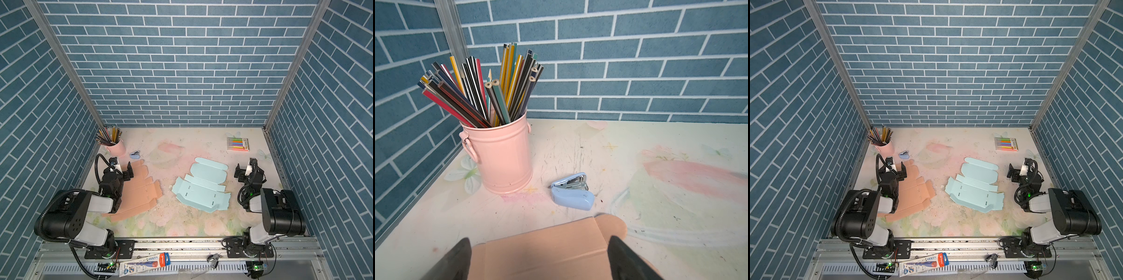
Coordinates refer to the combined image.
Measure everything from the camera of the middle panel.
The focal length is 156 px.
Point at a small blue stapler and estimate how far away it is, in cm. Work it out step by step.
Location: (572, 194)
Opposite edges: (554, 202), (588, 189)
Size in the image = √((588 − 554)² + (202 − 189)²) = 36 px
True size ≈ 5.3 cm
Distance = focal length × true size ÷ size in the image = 156 × 5.3 ÷ 36 = 23.0 cm
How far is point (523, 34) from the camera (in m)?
0.386
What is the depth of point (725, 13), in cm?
30.6
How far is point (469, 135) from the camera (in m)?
0.206
